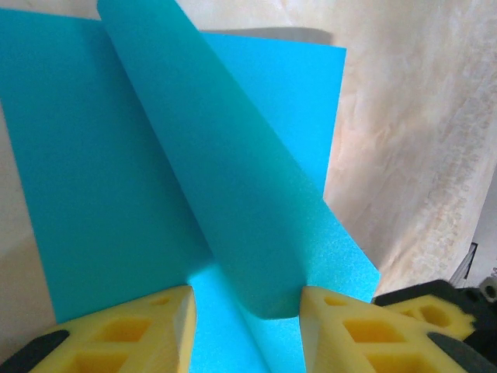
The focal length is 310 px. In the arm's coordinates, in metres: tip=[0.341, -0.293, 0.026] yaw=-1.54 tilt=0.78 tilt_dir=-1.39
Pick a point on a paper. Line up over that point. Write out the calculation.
Paper: at (116, 193)
Going straight down, the gripper lands at: (246, 300)
Error right in the image: about -0.030 m
Error up in the image: about 0.040 m
Image right, in the arm's axes = (cos(yaw), sin(yaw)) = (cos(-1.54), sin(-1.54)) = (0.031, -1.000)
Image up, in the arm's axes = (-sin(yaw), cos(yaw)) = (1.000, 0.031)
Move = error right * image right + error up * image up = -0.030 * (0.031, -1.000) + 0.040 * (1.000, 0.031) = (0.039, 0.031) m
Goal = tip + move = (0.341, -0.293) + (0.039, 0.031) = (0.380, -0.262) m
Length of the move = sqrt(0.039^2 + 0.031^2) = 0.050 m
Lined up before moving (within 0.02 m)? 0.050 >= 0.02, so no
